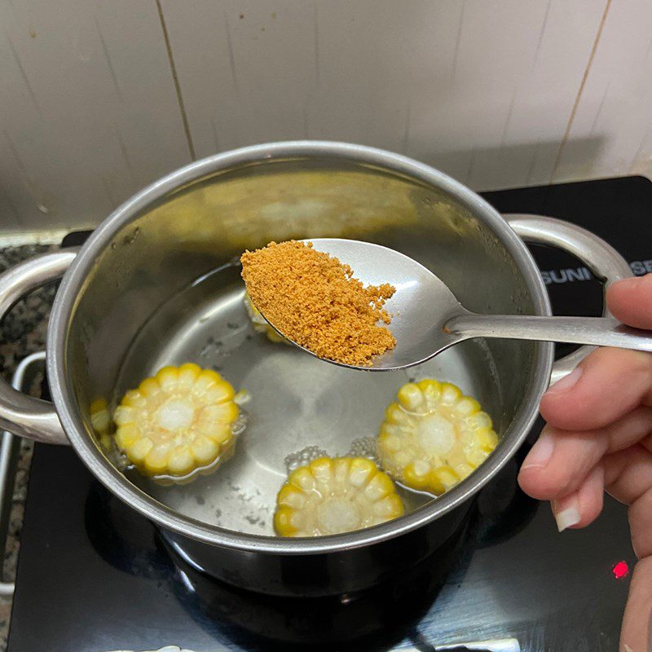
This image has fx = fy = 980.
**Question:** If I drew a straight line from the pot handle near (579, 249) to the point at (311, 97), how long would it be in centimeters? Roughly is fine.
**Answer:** 13 centimetres.

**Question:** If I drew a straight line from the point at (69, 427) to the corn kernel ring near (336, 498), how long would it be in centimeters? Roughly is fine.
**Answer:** 11 centimetres.

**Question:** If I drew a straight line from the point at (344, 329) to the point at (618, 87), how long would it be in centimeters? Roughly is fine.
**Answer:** 17 centimetres.

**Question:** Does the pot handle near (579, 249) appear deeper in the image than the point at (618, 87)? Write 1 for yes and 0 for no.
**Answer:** 0

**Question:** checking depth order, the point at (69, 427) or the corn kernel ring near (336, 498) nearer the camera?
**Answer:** The point at (69, 427).

